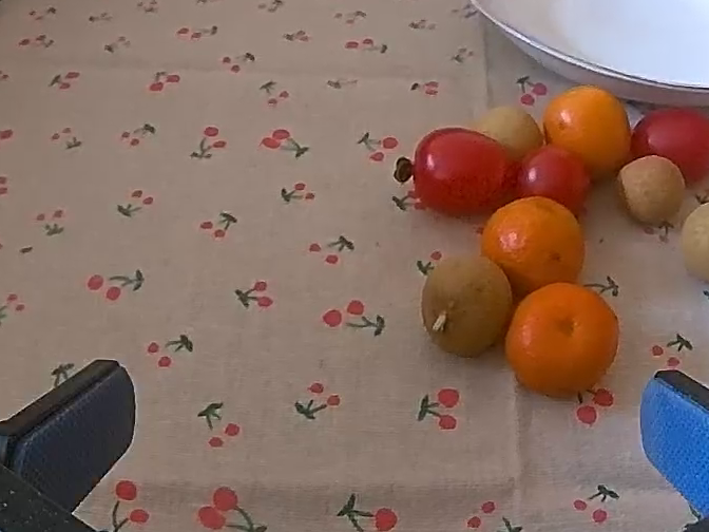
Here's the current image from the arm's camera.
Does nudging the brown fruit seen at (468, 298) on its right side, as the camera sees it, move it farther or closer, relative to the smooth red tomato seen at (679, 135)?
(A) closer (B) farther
(B) farther
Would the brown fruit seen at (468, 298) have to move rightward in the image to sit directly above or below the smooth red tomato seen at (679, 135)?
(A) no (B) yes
(B) yes
